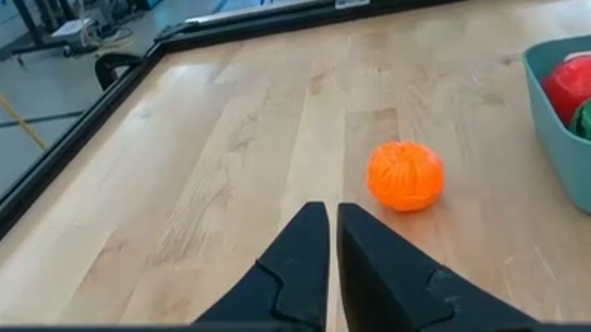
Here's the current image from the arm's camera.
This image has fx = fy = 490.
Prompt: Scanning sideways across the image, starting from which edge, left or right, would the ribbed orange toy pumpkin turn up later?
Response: left

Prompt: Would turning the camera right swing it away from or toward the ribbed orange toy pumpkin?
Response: toward

